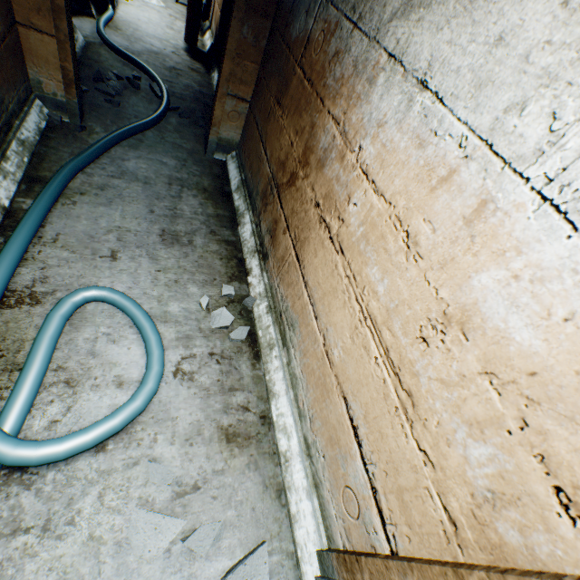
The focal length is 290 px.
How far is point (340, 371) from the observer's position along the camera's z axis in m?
1.30

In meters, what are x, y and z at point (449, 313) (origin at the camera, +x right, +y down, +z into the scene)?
(0.47, 0.07, 0.85)

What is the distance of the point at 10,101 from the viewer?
1998mm

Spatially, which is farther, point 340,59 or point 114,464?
point 340,59

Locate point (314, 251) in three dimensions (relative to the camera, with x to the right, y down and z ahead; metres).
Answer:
(0.13, -0.21, 1.56)

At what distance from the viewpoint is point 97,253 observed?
1926 mm

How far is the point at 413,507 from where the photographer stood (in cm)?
92

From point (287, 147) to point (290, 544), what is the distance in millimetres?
2252

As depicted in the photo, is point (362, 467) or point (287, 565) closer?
point (362, 467)

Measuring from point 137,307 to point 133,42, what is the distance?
14.6 feet

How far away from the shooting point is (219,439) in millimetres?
1557

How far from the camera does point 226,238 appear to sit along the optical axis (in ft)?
8.13

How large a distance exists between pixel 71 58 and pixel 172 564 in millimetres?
3307

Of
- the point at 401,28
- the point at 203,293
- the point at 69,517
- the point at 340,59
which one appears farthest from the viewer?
the point at 203,293

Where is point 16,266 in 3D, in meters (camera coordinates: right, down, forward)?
(-1.50, -0.13, 1.59)

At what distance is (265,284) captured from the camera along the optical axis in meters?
2.13

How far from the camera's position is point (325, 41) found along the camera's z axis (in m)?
1.56

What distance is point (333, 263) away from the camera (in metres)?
1.40

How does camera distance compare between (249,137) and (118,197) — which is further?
(249,137)

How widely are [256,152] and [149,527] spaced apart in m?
2.56

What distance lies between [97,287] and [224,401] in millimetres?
989

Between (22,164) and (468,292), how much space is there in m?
2.82

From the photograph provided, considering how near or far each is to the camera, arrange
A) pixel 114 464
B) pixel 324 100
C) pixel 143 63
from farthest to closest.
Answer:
pixel 143 63, pixel 324 100, pixel 114 464
